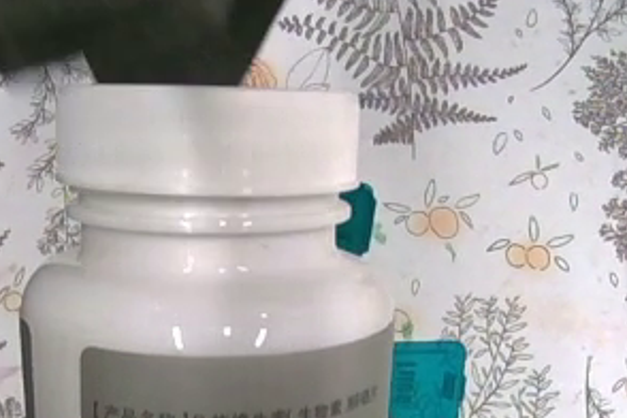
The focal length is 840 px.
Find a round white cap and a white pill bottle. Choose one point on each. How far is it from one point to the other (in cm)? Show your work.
Round white cap: at (143, 141), depth ~ 9.4 cm
White pill bottle: at (210, 346), depth ~ 9.3 cm
Offset across the image ~ 2.4 cm
Depth offset = 9.4 - 9.3 = 0.1 cm
Straight-line distance = sqrt(offset across the image**2 + depth offset**2) = sqrt(2.4**2 + 0.1**2) = 2.4 cm
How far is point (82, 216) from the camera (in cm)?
10.2
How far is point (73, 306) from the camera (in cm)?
9.9
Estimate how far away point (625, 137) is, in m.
0.322
